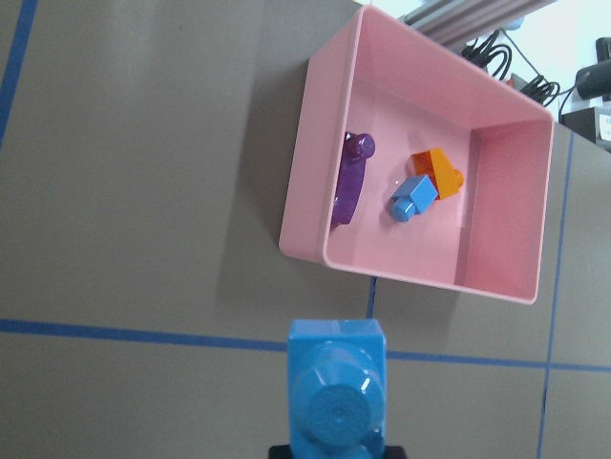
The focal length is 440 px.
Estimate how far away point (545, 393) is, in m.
0.727
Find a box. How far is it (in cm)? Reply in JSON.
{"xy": [380, 80], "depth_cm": 53.7}
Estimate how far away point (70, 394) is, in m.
0.368
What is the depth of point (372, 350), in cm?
16.2
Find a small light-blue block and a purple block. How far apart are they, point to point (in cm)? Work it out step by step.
Small light-blue block: pixel (336, 356), depth ≈ 15.4 cm
Purple block: pixel (359, 145), depth ≈ 45.6 cm
Gap in the image plane ≈ 13.9 cm
Depth gap = 45.6 − 15.4 = 30.2 cm
Straight-line distance = √(gap in the image plane² + depth gap²) = √(13.9² + 30.2²) = 33.2 cm
